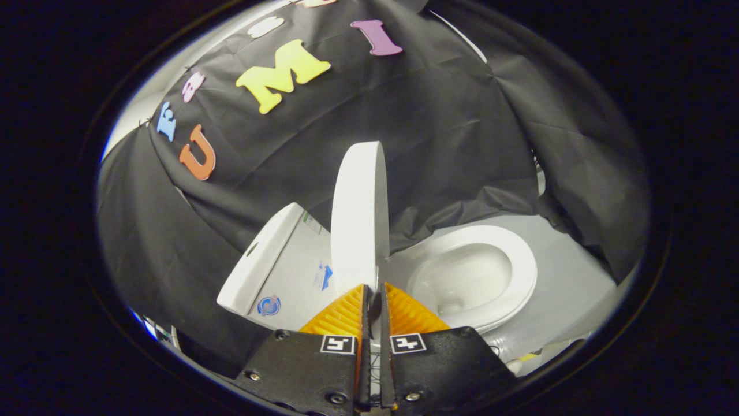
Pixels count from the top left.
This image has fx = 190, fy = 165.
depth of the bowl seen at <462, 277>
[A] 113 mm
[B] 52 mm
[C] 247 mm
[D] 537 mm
D
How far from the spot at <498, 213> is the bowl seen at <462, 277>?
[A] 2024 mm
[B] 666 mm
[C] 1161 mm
B
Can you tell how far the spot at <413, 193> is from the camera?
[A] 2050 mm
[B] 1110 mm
B
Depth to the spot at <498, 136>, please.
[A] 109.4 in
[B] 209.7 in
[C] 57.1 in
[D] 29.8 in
D
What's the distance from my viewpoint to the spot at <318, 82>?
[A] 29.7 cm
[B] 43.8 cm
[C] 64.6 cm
C
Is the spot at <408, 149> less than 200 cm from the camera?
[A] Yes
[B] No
A
